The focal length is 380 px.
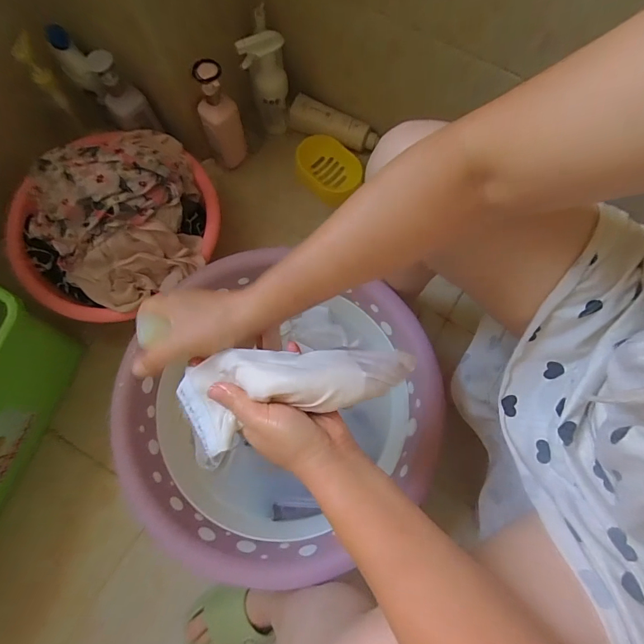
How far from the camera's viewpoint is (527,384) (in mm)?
443

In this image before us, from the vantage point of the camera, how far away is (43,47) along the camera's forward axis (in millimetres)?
695

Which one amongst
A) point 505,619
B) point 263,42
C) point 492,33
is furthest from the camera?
point 263,42

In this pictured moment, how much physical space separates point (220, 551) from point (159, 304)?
381 millimetres

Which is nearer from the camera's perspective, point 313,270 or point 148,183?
point 313,270

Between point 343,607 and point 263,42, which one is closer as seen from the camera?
point 343,607

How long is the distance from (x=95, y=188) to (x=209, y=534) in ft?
1.835

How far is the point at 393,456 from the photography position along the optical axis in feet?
2.209

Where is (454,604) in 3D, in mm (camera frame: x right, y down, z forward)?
(80, 170, 228)

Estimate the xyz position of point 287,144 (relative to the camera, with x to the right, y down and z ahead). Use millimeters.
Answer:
(-84, -433, 921)

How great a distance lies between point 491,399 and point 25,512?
0.822m

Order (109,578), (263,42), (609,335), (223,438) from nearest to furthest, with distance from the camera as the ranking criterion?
1. (223,438)
2. (609,335)
3. (109,578)
4. (263,42)

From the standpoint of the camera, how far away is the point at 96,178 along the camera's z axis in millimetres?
592

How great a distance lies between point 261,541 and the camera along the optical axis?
0.573 meters

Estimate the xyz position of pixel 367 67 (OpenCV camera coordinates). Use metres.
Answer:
(0.096, -0.537, 0.798)

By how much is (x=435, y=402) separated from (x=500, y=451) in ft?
0.410

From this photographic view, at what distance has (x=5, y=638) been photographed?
0.603m

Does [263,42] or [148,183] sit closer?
[148,183]

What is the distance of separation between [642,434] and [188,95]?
882 mm

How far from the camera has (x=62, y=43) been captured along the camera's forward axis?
0.705 meters

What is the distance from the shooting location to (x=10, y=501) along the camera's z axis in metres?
0.683

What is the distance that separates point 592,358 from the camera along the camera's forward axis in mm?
379

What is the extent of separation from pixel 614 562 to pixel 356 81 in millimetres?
923
